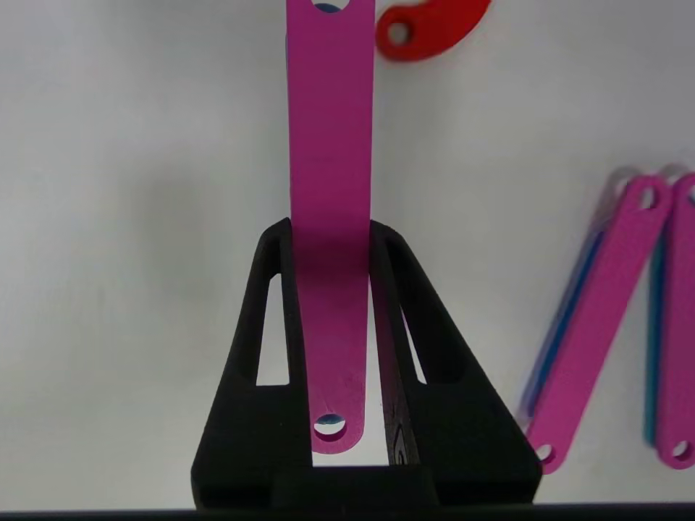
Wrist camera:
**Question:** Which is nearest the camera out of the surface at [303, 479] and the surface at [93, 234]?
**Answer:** the surface at [303, 479]

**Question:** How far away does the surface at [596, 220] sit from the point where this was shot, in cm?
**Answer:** 20.6 centimeters

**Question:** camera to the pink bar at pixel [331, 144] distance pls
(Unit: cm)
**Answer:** 11.6 centimeters

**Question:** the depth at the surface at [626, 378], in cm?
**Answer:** 22.1 centimeters

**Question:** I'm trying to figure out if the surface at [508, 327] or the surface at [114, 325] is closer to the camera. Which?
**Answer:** the surface at [114, 325]

